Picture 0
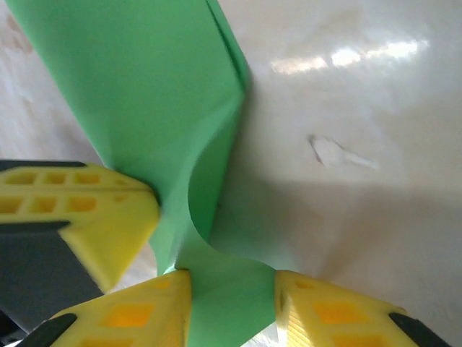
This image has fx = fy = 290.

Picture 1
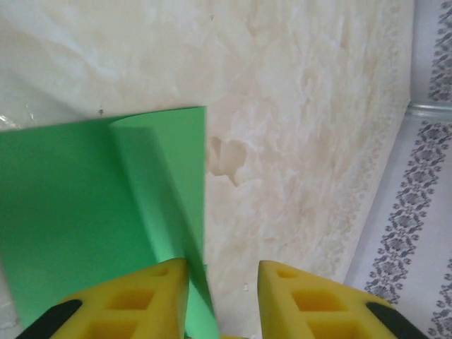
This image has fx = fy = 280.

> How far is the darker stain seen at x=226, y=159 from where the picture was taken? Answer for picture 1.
17.4 centimeters.
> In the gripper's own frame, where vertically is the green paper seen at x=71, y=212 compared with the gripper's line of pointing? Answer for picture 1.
1.2 centimeters up.
